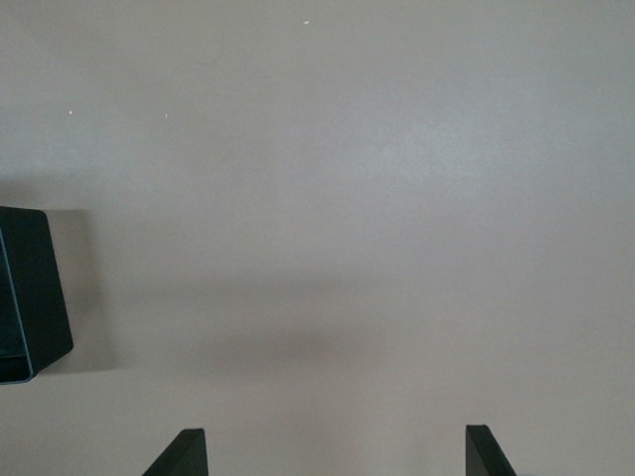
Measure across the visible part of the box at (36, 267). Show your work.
True size: about 23.7 cm
Endpoints: (36, 210), (36, 375)
Apparent size = 375 - 210 = 165 px
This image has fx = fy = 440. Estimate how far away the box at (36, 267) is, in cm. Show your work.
Depth = focal length * true size / apparent size = 440 * 23.7 / 165 = 63.2 cm
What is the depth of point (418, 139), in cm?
65.0
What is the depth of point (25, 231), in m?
0.60
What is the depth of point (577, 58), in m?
0.63
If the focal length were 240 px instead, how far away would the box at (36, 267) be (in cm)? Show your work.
Depth = focal length * true size / apparent size = 240 * 23.7 / 165 = 34.5 cm
